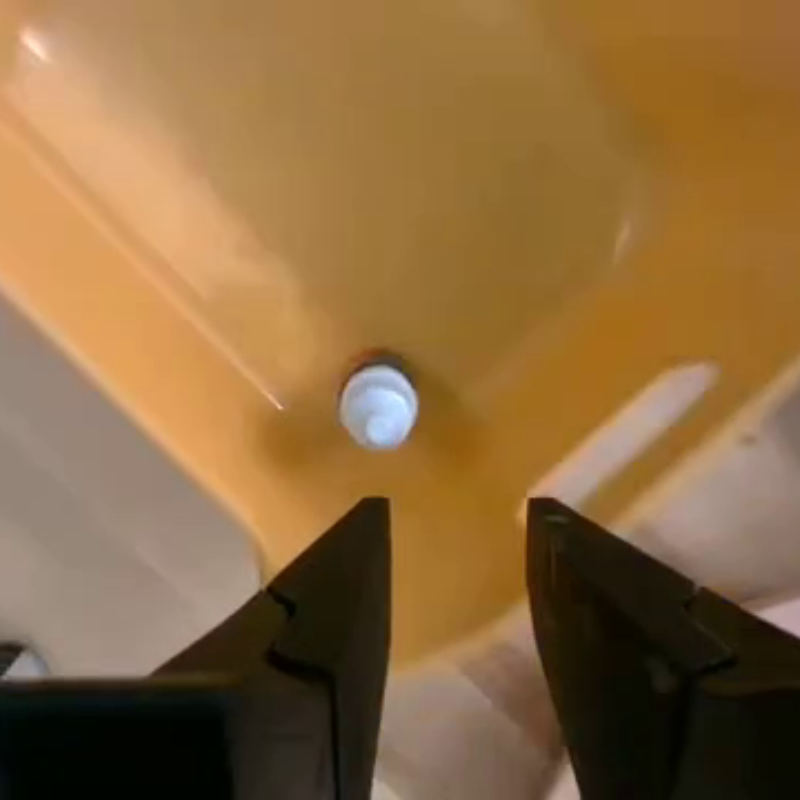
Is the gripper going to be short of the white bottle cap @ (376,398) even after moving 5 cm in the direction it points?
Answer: Yep.
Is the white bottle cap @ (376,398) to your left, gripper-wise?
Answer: Yep.
